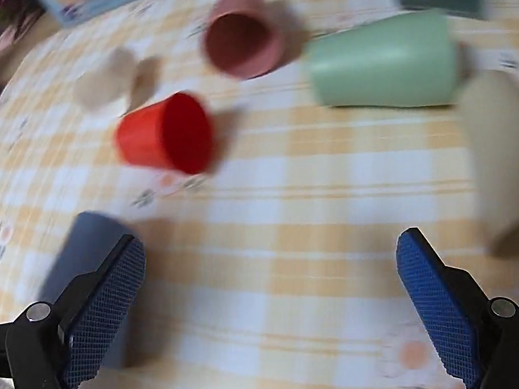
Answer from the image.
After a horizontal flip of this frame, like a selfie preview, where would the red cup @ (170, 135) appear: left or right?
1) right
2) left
1
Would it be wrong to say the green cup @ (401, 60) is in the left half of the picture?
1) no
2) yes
2
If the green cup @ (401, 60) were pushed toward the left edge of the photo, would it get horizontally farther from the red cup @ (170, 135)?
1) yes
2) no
2
